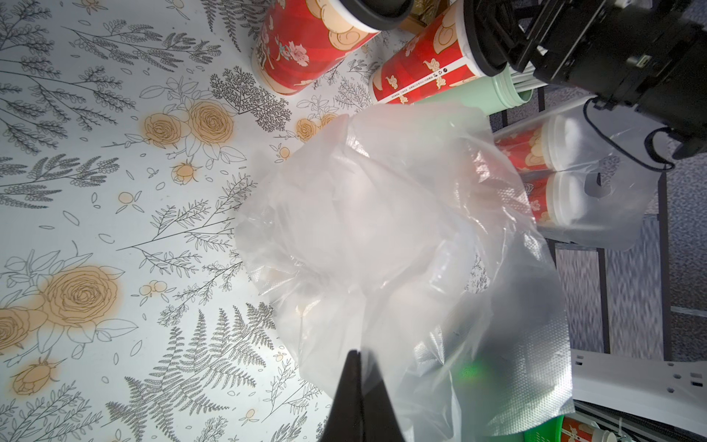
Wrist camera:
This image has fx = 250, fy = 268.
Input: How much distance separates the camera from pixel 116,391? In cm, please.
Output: Somewhere near 20.5cm.
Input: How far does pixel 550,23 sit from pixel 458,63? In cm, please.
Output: Around 8.8cm, point to point.
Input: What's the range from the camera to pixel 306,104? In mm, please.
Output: Close to 317mm.
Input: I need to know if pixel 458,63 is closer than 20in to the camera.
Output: yes
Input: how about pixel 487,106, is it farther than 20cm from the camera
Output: yes
